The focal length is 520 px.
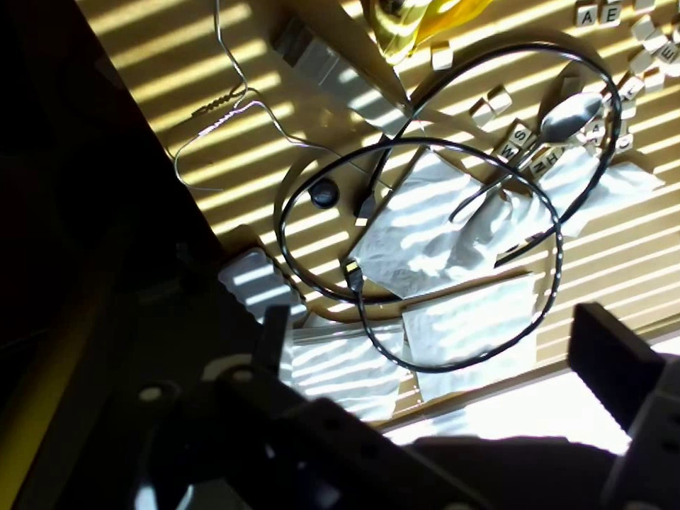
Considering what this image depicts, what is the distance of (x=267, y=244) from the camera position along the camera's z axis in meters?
0.56

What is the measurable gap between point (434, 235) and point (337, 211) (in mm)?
118

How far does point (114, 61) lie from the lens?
0.45 m

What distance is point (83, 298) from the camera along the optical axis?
93.2 centimetres

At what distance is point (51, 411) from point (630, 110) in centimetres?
80.9

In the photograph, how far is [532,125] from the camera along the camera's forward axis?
531 millimetres

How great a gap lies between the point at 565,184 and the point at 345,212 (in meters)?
0.24

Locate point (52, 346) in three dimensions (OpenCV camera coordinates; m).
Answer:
(-0.451, 0.143, 0.812)

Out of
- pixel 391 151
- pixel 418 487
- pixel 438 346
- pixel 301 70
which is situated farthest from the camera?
pixel 438 346

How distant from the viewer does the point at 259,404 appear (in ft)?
0.34

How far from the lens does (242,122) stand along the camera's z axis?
1.625 ft

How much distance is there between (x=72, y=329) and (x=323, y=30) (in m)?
0.66

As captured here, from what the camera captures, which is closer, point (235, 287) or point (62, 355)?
point (235, 287)

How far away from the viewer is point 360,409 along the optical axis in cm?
67.3

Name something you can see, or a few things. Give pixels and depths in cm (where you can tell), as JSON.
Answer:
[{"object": "wrinkled tissue", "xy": [425, 244], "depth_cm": 59.7}, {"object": "black cable", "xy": [421, 364]}, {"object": "spoon", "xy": [571, 116], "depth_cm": 52.1}]

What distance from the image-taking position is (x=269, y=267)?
0.55 meters

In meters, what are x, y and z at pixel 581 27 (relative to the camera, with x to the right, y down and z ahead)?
(0.224, -0.212, 0.486)
